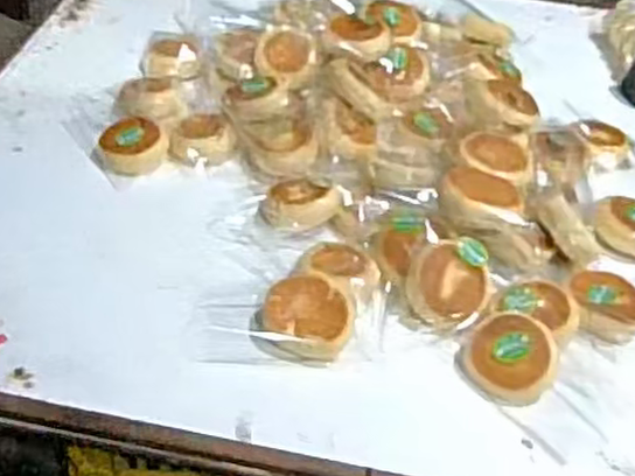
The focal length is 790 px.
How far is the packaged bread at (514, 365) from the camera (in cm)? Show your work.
Endpoints: (458, 359), (558, 359)
Real size ≈ 10.4 cm
Size in the image = 558 − 458 = 100 px
Distance from the camera = focal length × real size ÷ size in the image = 790 × 10.4 ÷ 100 = 82.2 cm
